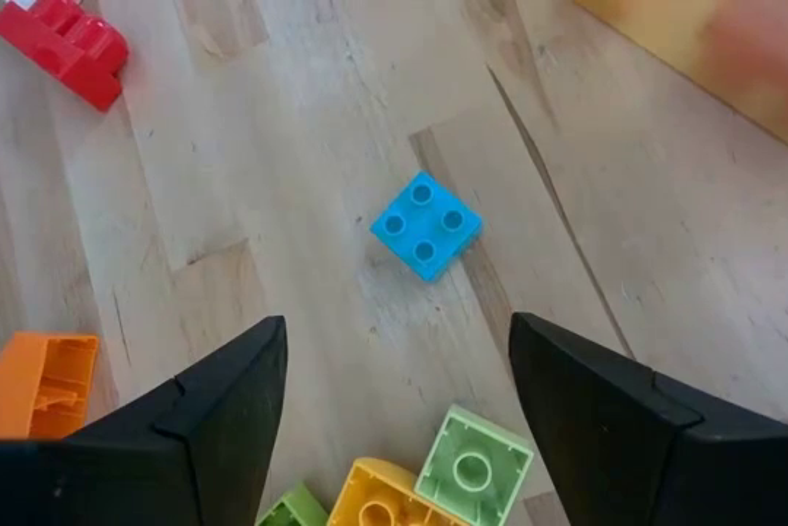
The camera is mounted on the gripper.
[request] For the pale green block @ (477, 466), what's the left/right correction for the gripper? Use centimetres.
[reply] Right 3.0 cm
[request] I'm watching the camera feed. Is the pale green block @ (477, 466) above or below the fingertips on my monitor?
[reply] Below
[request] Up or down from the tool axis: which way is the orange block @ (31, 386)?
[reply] Down
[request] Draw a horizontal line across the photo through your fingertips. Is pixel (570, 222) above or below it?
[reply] Above
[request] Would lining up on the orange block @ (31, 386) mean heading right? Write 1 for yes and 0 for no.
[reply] 0
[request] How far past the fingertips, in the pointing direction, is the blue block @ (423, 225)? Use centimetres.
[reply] Roughly 8.2 cm
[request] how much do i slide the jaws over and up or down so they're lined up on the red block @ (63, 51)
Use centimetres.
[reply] Left 16.0 cm; up 7.1 cm
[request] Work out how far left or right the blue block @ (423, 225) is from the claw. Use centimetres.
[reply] Right 1.3 cm
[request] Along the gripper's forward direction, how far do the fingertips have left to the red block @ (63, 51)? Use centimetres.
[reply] Roughly 16.1 cm
